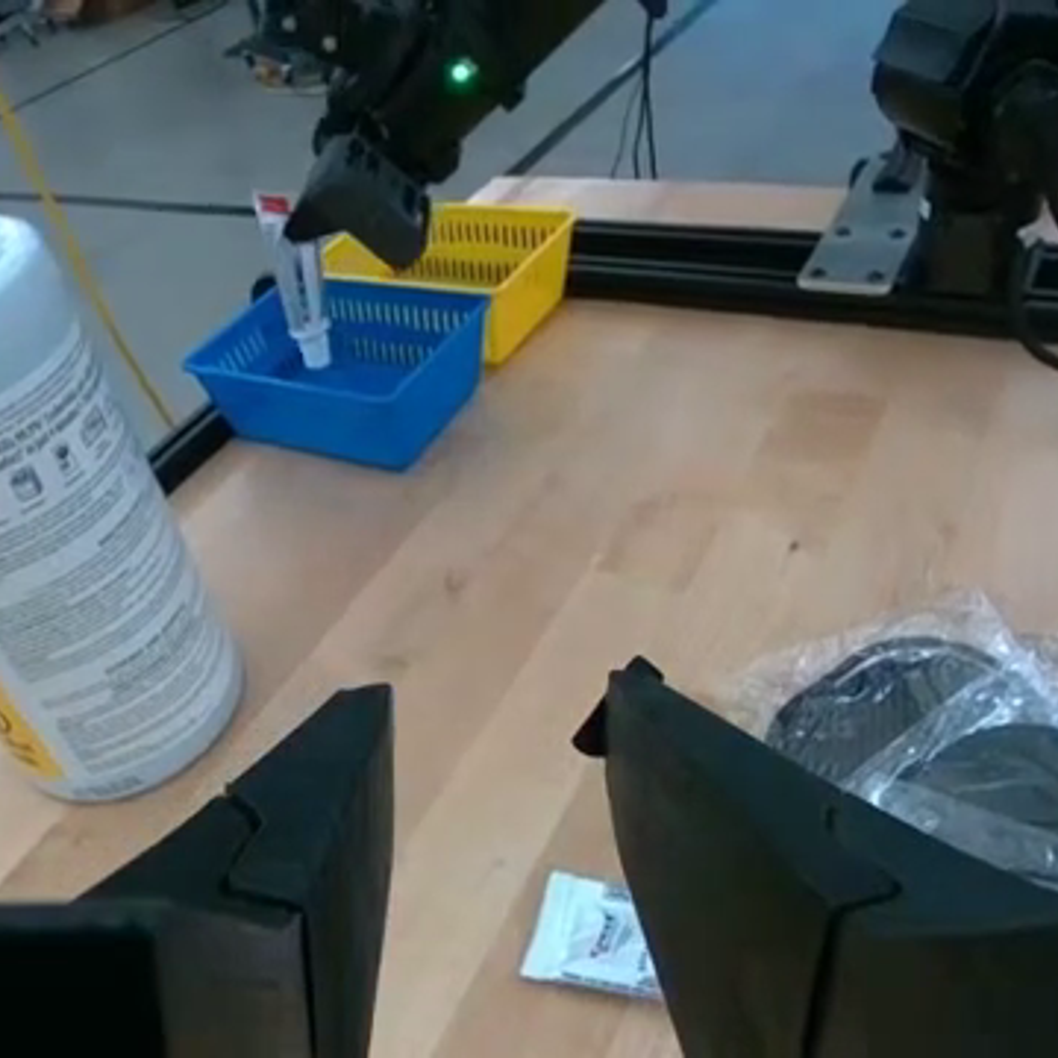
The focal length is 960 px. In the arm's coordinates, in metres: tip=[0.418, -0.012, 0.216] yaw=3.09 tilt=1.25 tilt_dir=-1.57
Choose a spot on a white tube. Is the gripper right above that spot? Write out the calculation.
White tube: pixel (304, 295)
Spot straight below the gripper: below the picture
Gap right in the picture ≈ -0.088 m
Gap up in the picture ≈ 0.419 m
Picture right, in the arm's axes = (cos(yaw), sin(yaw)) = (cos(3.09), sin(3.09)) = (-0.999, 0.052)
Picture up, in the arm's axes = (-sin(yaw), cos(yaw)) = (-0.052, -0.999)
Move = gap right * picture right + gap up * picture up = -0.088 * (-0.999, 0.052) + 0.419 * (-0.052, -0.999) = (0.066, -0.423) m
New position = tip + move = (0.418, -0.012) + (0.066, -0.423) = (0.484, -0.435) m
Length of the move = sqrt(0.066^2 + (-0.423)^2) = 0.428 m
Lined up (within 0.02 m)? 0.428 >= 0.02, so no
